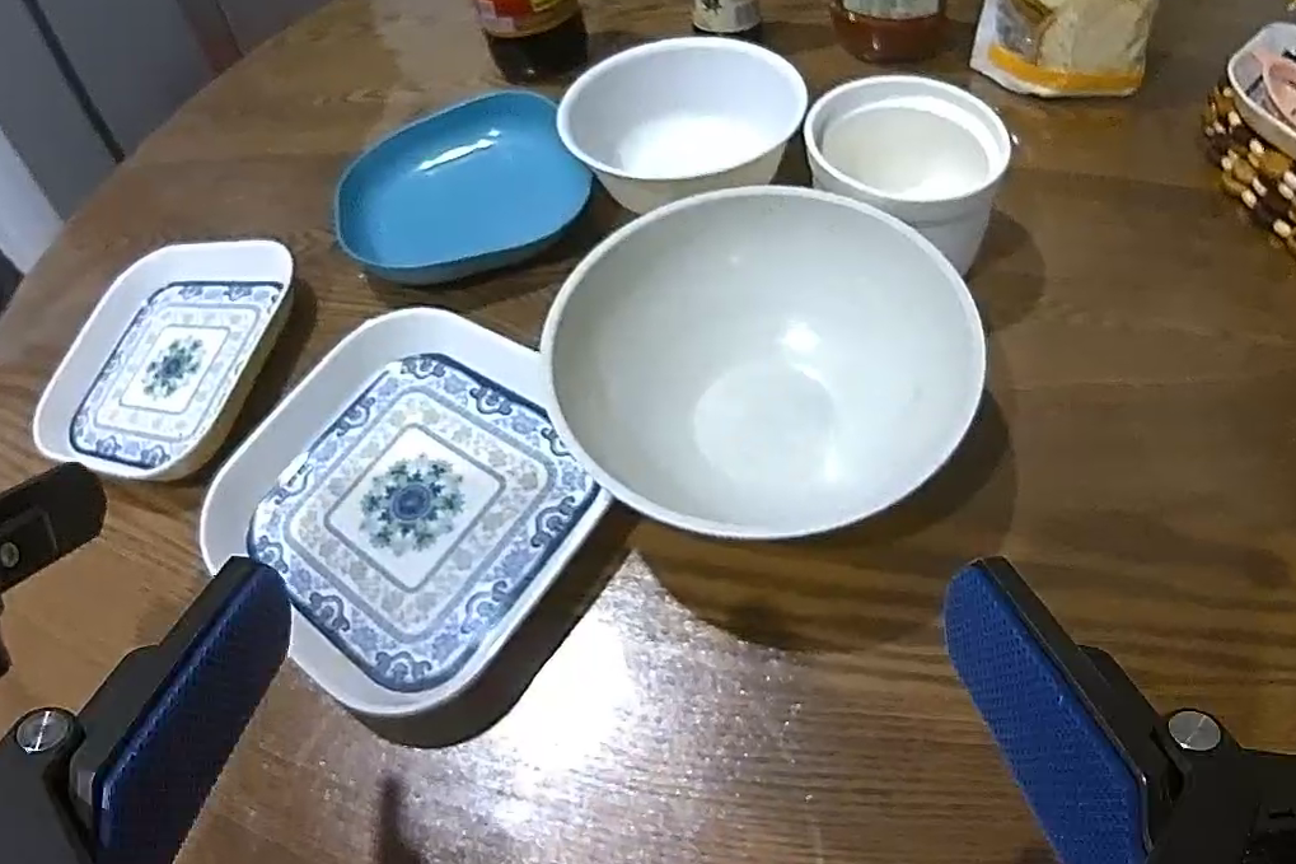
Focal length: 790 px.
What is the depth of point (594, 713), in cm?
22.4
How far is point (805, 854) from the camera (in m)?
0.184
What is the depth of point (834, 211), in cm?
27.2
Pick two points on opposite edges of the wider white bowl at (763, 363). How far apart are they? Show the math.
Actual span: about 13.7 cm
Edge pixels: (550, 394), (983, 332)
Apparent span = sqrt((983 - 550)^2 + (394 - 332)^2) = 437 px
